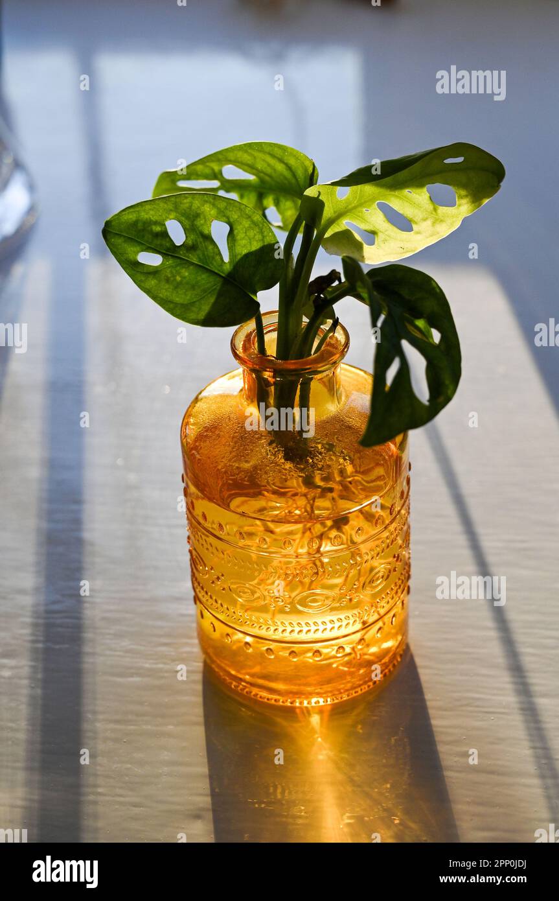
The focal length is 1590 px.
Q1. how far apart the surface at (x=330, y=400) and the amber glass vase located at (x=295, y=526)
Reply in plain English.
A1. A string stretched from the surface at (x=330, y=400) to the amber glass vase located at (x=295, y=526) would measure 4.2 cm.

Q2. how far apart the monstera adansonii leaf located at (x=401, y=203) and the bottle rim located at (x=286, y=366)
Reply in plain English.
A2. A string stretched from the monstera adansonii leaf located at (x=401, y=203) to the bottle rim located at (x=286, y=366) would measure 6.3 cm.

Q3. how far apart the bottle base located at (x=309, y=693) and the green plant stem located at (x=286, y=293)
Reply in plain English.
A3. A string stretched from the bottle base located at (x=309, y=693) to the green plant stem located at (x=286, y=293) would measure 14.7 cm.

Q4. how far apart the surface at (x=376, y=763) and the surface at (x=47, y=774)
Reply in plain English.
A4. A string stretched from the surface at (x=376, y=763) to the surface at (x=47, y=774) would measure 11.3 cm.

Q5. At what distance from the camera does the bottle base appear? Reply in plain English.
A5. Looking through the camera, the bottle base is about 55.4 cm away.

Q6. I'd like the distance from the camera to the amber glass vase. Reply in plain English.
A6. The estimated depth of the amber glass vase from the camera is 51.6 cm.

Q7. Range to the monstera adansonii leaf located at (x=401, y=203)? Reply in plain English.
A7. The z-distance from the camera to the monstera adansonii leaf located at (x=401, y=203) is 49.7 cm.

